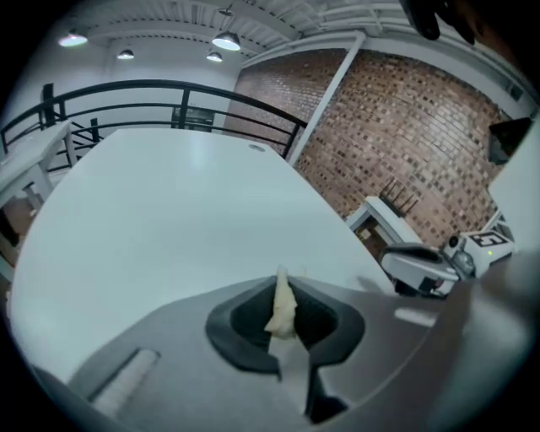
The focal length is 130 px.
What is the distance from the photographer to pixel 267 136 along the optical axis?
242.6cm

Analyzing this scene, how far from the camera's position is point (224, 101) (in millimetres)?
4016

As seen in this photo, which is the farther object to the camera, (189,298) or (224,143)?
(224,143)

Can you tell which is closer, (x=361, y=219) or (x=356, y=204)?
(x=361, y=219)

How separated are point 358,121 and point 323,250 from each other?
1.634 meters

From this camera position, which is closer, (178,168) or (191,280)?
(191,280)

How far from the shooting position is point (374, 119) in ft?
3.084

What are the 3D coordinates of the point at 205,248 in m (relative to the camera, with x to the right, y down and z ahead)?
(-0.079, 0.038, 0.129)

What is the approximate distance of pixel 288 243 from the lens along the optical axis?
184 millimetres

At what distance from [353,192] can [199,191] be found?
4.884 feet

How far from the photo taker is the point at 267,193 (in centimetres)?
25.5

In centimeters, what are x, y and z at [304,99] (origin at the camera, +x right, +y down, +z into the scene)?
(44.6, -182.8, 158.1)

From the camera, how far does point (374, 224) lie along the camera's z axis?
1107 millimetres

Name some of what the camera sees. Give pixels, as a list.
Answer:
- black railing [152,89]
- brick wall [405,126]

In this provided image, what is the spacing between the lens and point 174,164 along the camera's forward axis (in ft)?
0.657

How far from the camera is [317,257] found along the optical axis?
0.185 meters

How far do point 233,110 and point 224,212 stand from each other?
5.564 metres

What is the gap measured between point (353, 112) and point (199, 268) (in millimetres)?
1836
